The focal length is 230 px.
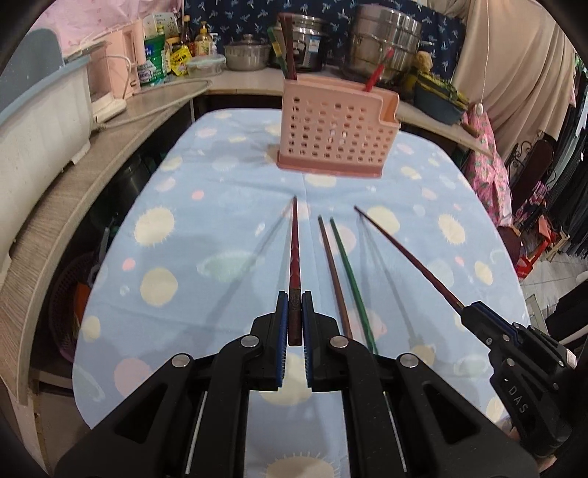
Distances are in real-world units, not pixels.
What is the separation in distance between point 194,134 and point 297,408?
497 millimetres

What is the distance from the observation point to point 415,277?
0.836 feet

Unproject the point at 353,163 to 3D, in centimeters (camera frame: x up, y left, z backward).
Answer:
(12.3, -9.5, -34.6)

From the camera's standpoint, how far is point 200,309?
0.674 ft

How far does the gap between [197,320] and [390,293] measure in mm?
210

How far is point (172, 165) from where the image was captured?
338 mm

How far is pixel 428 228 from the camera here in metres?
0.309

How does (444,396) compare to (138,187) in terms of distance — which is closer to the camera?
(444,396)

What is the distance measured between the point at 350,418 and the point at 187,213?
29.2 centimetres

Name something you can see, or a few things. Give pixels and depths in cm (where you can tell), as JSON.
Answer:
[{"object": "dark red chopstick", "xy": [294, 250]}, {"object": "green chopstick", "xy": [351, 276], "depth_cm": 24.5}, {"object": "brown chopstick", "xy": [333, 272], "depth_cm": 24.7}, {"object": "pink perforated utensil holder", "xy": [331, 129], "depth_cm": 29.6}]

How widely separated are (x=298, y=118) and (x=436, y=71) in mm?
1067

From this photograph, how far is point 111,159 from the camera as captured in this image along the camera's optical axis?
244 mm

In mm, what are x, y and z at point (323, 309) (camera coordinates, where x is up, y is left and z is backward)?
(-72, -29, -221)

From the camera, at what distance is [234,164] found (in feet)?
1.144

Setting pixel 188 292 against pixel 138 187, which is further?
pixel 138 187

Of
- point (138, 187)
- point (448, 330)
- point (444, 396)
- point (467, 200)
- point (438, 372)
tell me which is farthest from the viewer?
point (138, 187)

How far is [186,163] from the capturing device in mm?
343

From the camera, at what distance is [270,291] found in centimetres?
22.8
